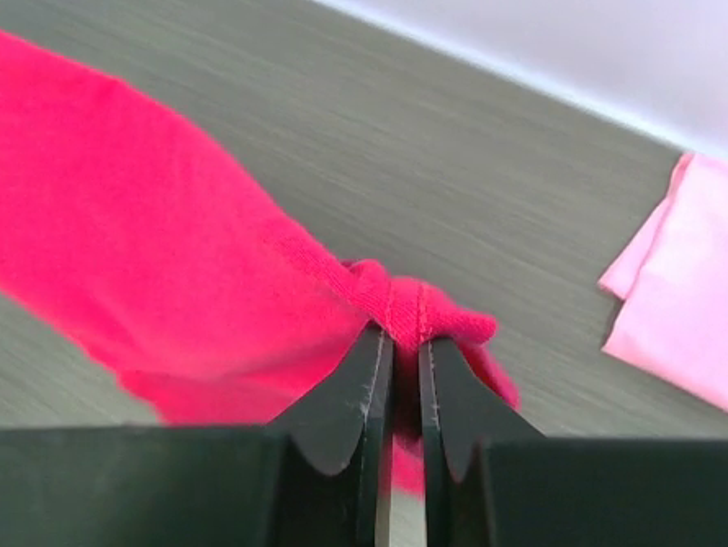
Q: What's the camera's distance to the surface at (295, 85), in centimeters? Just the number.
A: 73.0
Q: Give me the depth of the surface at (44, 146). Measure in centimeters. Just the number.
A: 20.8
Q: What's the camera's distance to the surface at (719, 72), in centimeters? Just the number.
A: 55.0
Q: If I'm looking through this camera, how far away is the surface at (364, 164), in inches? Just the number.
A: 26.6
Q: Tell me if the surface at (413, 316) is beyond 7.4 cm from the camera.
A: Yes
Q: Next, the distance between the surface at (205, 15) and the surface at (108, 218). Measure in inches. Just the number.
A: 26.5
